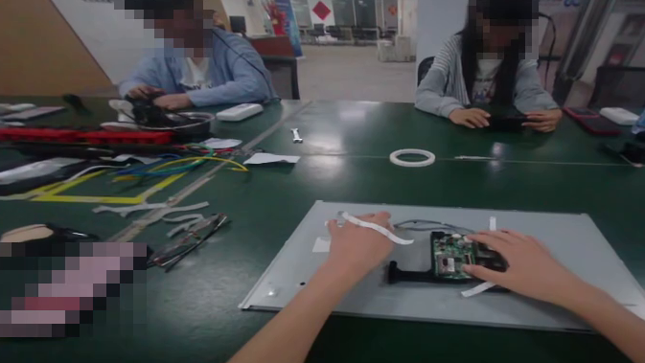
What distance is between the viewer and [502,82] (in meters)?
1.127

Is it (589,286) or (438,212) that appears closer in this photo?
(589,286)

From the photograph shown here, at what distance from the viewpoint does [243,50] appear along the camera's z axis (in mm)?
1421

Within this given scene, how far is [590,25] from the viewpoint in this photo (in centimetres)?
235.3

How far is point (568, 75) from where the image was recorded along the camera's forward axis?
2.583 m

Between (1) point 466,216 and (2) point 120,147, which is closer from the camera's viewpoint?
(1) point 466,216

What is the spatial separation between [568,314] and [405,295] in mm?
176

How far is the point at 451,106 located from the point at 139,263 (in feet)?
3.093

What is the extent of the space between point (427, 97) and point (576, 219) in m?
0.814

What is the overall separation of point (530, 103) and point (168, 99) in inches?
51.02

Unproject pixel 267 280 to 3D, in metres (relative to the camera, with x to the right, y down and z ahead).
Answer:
(-0.066, 0.160, 0.374)

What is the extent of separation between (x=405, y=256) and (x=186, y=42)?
139.0 centimetres

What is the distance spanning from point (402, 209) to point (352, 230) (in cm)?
16.9

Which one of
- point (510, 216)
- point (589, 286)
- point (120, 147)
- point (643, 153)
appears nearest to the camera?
point (589, 286)

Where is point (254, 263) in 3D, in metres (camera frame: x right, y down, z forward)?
(-0.090, 0.150, 0.426)

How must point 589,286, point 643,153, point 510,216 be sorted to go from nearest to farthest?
point 589,286 < point 510,216 < point 643,153

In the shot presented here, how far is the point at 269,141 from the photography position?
0.918 metres

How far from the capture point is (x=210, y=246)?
480 millimetres

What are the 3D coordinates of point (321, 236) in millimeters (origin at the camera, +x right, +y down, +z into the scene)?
(-1, 107, 446)

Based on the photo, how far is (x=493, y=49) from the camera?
39.70 inches

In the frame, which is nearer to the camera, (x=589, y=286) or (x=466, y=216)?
(x=589, y=286)

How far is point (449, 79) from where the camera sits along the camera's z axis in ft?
3.847

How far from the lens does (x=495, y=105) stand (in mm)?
1139
